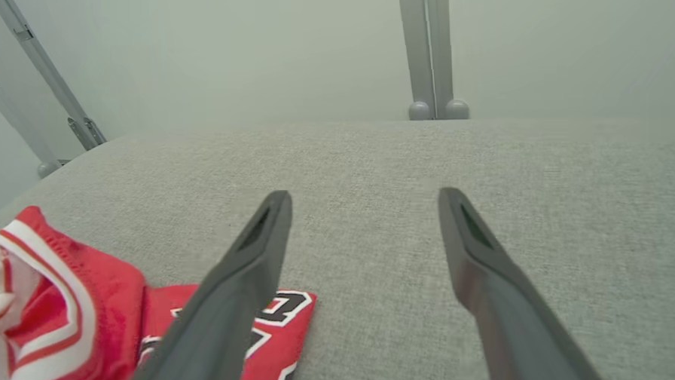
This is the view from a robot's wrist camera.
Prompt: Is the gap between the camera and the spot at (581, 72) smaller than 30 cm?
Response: No.

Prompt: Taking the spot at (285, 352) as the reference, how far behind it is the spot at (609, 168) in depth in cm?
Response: 6.1 cm.

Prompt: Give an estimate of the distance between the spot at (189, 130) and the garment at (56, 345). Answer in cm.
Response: 36.9 cm.

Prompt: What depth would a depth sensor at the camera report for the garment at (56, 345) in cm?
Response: 15.5 cm.

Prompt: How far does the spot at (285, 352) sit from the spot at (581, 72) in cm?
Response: 57.3 cm.

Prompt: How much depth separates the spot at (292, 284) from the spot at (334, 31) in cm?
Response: 41.5 cm.

